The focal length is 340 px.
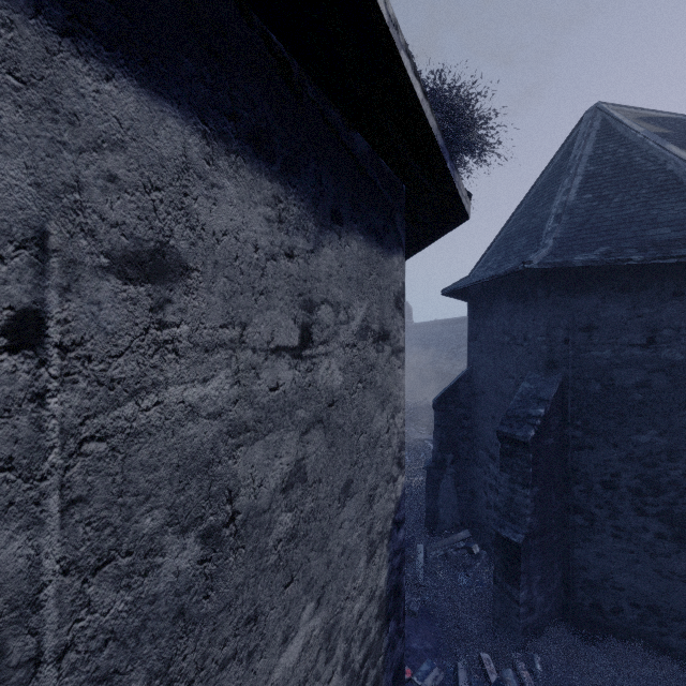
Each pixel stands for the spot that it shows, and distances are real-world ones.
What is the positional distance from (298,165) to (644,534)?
327 inches

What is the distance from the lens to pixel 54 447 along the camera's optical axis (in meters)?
0.97

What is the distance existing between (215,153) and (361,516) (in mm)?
2520

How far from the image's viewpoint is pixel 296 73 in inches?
75.8

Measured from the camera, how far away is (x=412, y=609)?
723 cm

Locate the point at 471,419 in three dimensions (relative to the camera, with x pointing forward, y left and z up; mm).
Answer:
(9523, -3556, -2128)

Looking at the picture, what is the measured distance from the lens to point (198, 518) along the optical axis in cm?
138

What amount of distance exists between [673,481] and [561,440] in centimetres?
172

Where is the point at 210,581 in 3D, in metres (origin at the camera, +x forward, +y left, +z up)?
(1.43, 0.55, -0.99)

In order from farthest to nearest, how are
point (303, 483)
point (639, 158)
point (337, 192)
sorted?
point (639, 158) → point (337, 192) → point (303, 483)

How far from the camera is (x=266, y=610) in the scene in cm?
172

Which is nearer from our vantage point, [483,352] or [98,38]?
[98,38]

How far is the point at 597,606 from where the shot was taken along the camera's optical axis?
21.2 ft

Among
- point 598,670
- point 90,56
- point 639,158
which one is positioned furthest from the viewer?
point 639,158

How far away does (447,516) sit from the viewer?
9672 millimetres

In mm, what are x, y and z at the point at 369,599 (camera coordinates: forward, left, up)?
(2736, -210, -2048)

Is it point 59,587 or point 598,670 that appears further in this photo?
point 598,670

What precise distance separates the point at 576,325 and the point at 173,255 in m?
7.43

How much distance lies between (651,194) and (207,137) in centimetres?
850

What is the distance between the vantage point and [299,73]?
1951 mm

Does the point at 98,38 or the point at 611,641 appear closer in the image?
the point at 98,38

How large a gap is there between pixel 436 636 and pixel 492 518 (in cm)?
299

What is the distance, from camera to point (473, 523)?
948 cm
